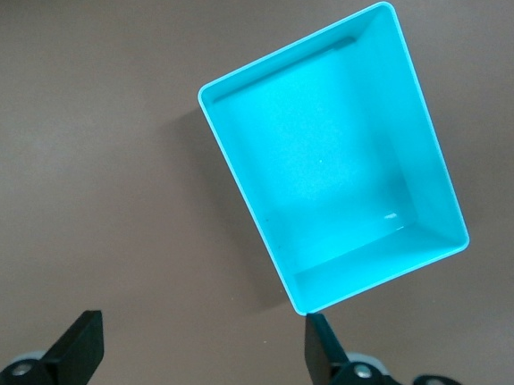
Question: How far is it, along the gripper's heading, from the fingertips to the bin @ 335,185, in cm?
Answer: 35.8 cm.

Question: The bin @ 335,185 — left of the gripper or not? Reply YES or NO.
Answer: NO.

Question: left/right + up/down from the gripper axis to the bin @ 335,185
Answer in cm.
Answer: 17.2 cm right, 3.3 cm up.

